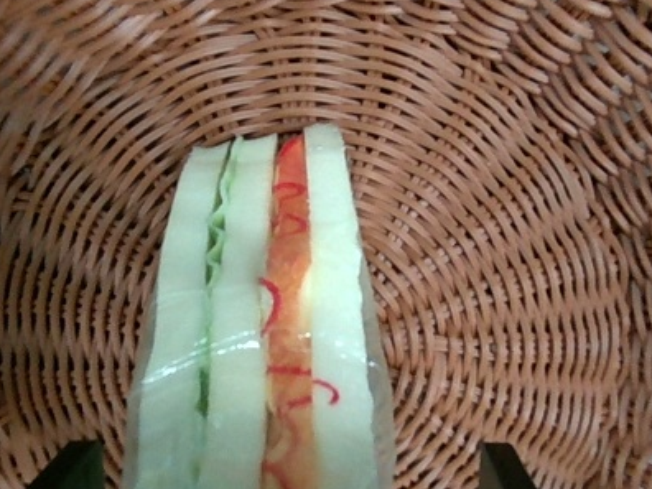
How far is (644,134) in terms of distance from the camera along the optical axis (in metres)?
0.190

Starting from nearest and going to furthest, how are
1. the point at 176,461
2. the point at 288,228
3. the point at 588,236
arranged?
1. the point at 176,461
2. the point at 288,228
3. the point at 588,236

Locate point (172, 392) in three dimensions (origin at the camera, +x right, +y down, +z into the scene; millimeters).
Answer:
(-33, 32, 137)

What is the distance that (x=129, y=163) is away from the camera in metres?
0.205

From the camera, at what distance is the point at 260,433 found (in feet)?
0.417

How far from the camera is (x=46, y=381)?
0.206 metres

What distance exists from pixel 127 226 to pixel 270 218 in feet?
0.213

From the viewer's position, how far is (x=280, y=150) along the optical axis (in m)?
0.182

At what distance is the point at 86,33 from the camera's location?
189mm

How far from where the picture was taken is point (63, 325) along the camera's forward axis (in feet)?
0.683

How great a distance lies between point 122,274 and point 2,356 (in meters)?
0.047

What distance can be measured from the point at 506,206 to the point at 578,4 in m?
0.064

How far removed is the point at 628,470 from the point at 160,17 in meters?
0.210

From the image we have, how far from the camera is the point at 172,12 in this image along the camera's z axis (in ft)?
0.643

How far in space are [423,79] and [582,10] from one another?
5.1 centimetres

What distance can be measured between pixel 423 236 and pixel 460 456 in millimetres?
75

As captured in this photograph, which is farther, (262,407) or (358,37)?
(358,37)

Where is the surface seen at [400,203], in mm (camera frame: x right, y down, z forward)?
(25, -14, 209)

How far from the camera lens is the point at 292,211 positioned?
164 mm

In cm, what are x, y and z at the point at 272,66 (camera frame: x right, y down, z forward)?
(-1.7, -5.6, 20.3)

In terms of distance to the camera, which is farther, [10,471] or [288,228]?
[10,471]

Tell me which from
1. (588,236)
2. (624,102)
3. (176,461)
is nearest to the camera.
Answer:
(176,461)

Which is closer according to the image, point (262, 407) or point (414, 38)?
point (262, 407)
